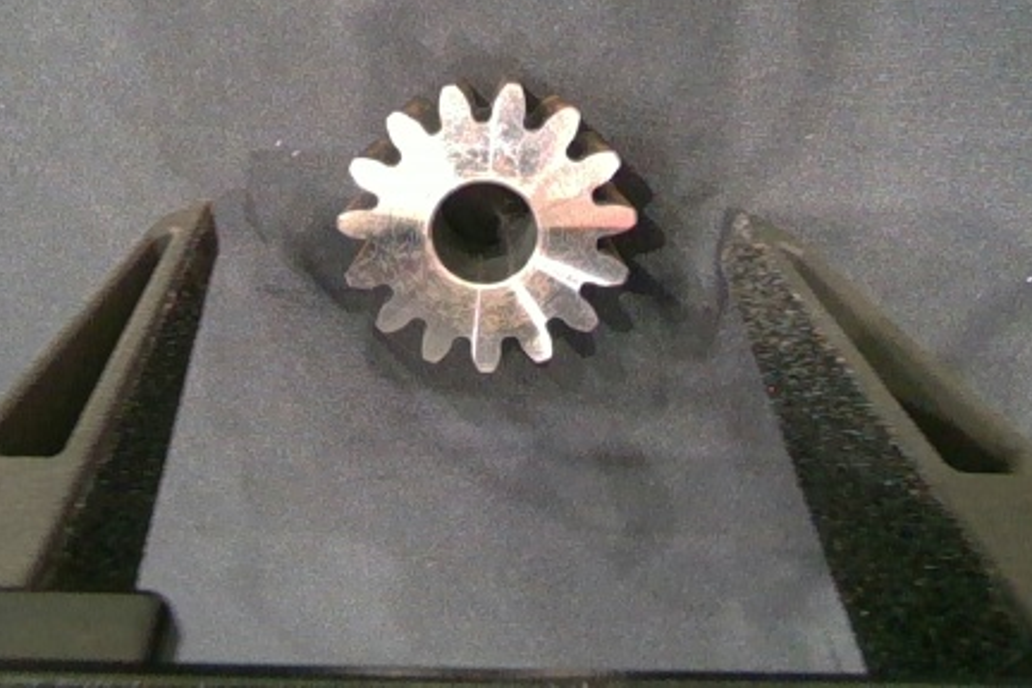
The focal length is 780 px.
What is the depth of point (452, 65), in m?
0.128
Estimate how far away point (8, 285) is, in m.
0.146
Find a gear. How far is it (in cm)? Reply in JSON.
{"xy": [488, 220], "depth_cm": 12.2}
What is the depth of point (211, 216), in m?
0.127
